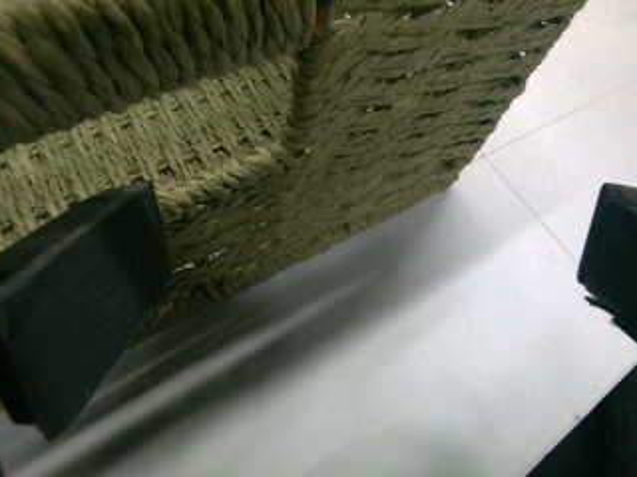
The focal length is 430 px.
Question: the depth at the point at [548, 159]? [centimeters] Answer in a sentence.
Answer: Measured from the camera, the point at [548, 159] is 20.8 cm away.

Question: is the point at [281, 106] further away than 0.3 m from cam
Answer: Nope.

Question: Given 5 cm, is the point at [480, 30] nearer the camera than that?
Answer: Nope.

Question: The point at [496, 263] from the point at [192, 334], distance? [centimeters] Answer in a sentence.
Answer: The point at [496, 263] and the point at [192, 334] sit about 12.1 cm from each other.

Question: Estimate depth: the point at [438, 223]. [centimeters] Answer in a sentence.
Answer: The point at [438, 223] lies at roughly 18.0 cm from the camera.

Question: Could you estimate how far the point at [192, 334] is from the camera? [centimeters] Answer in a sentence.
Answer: The point at [192, 334] sits 14.3 cm from the camera.

